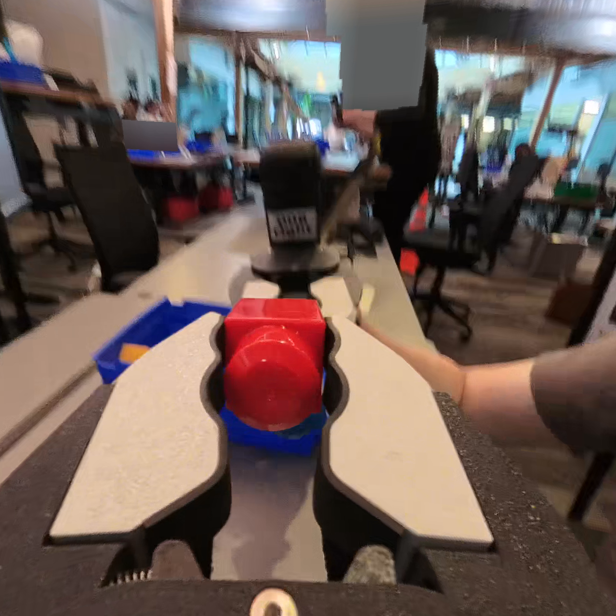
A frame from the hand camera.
<question>So how far away from us is the red mega block @ x=273, y=360 in this picture? In cm, please.</question>
<answer>The camera is 10.1 cm from the red mega block @ x=273, y=360.</answer>
<question>In this image, is the spot at x=145, y=166 over 560 cm away from the camera? Write 1 for yes and 0 for no.</question>
<answer>0</answer>
<question>What depth would a depth sensor at the camera report for the spot at x=166, y=165? In cm, please.</question>
<answer>The depth is 386.7 cm.</answer>
<question>Report the depth value at the spot at x=567, y=273. In cm, please.</question>
<answer>The spot at x=567, y=273 sits about 412.4 cm away.</answer>
<question>Is the spot at x=556, y=410 nearer to the camera than the spot at x=143, y=605, or the other way round?</question>
<answer>That would be the spot at x=143, y=605.</answer>
<question>Which is closer: the spot at x=14, y=273, the spot at x=564, y=387?</question>
<answer>The spot at x=564, y=387, I think.</answer>
<question>Roughly how far is the spot at x=14, y=273 from the red mega block @ x=273, y=360 in the actual scene? In cm, please.</question>
<answer>Close to 109.6 cm.</answer>
